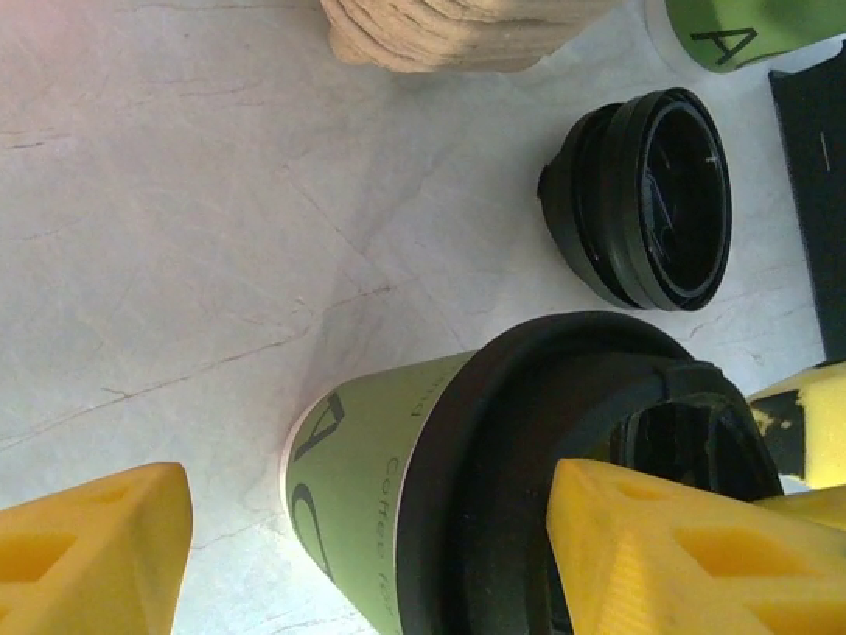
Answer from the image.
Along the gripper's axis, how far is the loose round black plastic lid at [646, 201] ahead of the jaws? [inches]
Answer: 5.6
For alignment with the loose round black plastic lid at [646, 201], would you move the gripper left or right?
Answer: right
